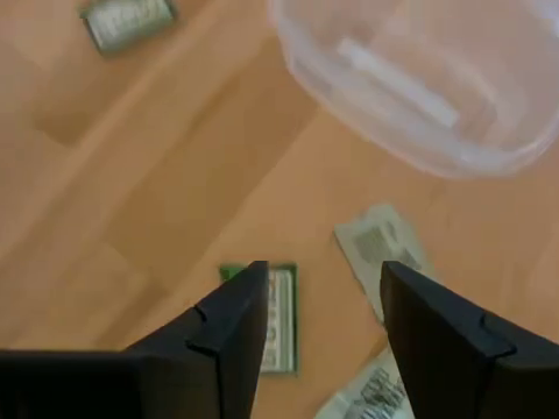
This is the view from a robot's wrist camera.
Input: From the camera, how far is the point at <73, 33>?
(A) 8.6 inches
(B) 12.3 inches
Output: A
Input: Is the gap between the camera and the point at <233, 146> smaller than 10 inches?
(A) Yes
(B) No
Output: A
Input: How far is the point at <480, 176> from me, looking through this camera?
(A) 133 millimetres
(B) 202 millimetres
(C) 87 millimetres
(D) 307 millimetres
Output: B
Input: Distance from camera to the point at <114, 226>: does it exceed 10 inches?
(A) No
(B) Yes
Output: A
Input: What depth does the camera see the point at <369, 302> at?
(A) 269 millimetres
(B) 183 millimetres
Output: B
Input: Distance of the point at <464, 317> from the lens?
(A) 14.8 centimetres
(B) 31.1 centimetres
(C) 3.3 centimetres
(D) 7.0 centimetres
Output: D
